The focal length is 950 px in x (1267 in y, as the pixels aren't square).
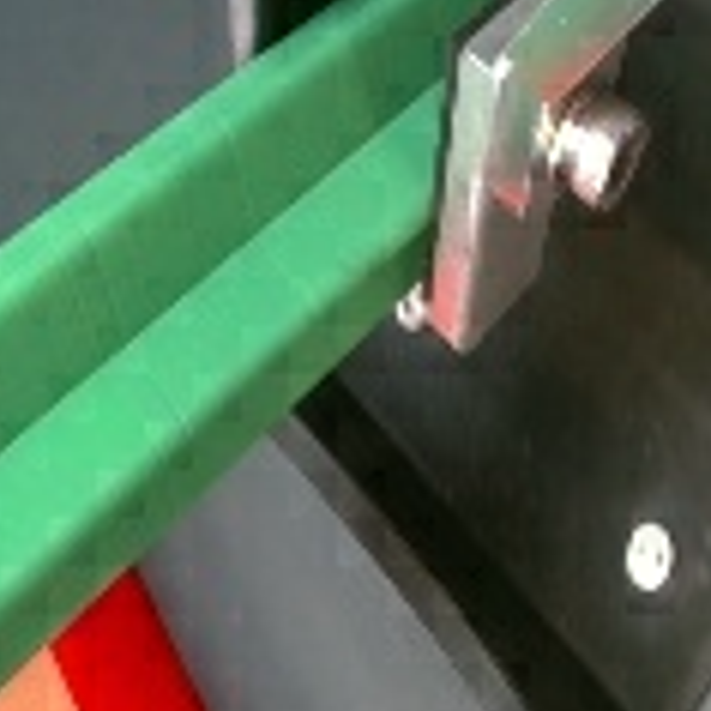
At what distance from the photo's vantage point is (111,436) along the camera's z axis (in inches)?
4.54

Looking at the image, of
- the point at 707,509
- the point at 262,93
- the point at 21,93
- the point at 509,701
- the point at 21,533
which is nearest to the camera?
the point at 21,533

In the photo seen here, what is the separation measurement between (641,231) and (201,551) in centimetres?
14.2

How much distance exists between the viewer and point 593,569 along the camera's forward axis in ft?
0.731

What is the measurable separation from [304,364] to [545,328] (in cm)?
11.9

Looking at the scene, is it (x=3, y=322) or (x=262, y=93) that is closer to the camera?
(x=3, y=322)

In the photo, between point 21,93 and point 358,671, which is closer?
point 358,671

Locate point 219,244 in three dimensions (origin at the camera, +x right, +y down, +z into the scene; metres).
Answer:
(-0.019, -0.011, 0.130)

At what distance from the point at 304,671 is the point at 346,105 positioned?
15.3 centimetres

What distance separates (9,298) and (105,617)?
6.58 inches

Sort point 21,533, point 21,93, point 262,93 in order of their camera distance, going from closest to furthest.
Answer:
point 21,533, point 262,93, point 21,93

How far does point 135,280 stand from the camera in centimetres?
12.2

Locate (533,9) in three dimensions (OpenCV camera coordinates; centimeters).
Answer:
(2.1, -3.1, 11.5)

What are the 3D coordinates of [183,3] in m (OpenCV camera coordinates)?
(-0.056, -0.086, 0.305)

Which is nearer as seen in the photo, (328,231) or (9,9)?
(328,231)

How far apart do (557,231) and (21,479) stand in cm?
15.7

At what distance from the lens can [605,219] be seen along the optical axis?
231 millimetres

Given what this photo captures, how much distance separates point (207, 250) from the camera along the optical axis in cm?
12.8

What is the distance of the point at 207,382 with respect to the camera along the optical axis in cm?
11.9

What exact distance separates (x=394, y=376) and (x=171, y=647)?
9.5 cm

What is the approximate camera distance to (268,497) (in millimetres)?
272

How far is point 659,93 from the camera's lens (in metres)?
0.234

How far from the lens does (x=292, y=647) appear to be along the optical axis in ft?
0.864
